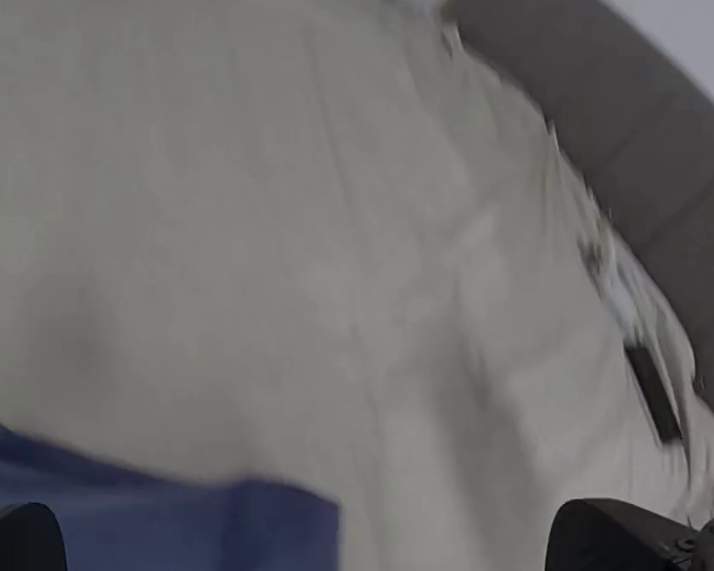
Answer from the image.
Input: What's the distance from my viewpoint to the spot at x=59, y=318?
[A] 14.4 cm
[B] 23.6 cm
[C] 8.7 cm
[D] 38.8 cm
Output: [B] 23.6 cm
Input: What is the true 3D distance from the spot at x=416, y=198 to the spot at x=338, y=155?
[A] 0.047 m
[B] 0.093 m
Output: [B] 0.093 m
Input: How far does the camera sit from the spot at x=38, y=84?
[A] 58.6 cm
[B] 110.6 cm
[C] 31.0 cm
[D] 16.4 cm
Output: [C] 31.0 cm
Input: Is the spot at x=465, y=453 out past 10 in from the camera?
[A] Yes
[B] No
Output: [A] Yes
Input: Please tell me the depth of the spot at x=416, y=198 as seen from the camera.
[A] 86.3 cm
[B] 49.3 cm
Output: [B] 49.3 cm
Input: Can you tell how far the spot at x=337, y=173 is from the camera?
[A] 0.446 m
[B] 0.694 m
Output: [A] 0.446 m
